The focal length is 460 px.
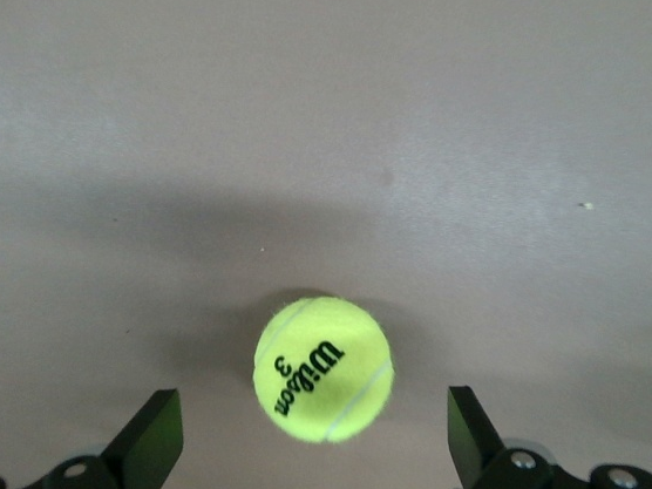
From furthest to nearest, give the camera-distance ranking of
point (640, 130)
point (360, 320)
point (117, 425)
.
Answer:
point (117, 425) → point (640, 130) → point (360, 320)

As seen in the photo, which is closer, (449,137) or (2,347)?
(449,137)

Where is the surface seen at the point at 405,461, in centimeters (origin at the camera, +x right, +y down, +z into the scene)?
(4.5, 12.2, 25.5)

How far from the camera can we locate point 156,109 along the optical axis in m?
0.251

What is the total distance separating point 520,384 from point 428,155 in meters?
0.136

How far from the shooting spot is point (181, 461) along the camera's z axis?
0.861ft

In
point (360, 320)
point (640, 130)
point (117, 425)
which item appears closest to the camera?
point (360, 320)

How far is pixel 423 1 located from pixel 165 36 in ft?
0.465

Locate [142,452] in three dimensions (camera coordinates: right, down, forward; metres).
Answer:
(-0.049, 0.055, 0.124)

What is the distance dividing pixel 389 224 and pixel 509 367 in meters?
0.104

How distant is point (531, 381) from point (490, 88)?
0.163 m

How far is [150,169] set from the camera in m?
0.253

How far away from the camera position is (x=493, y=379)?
0.818 feet

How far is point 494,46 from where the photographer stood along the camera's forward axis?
237 millimetres

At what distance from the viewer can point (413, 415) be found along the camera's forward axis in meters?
0.253

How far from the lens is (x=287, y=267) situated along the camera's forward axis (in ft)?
0.826

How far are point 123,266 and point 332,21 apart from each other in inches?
6.98

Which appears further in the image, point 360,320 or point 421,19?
point 421,19

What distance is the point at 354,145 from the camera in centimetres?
24.5

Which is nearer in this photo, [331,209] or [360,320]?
[360,320]

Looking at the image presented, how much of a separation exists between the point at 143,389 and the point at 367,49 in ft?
0.742

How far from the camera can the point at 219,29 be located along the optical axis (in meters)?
0.246

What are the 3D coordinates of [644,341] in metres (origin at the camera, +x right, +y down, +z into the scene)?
(0.176, 0.054, 0.243)
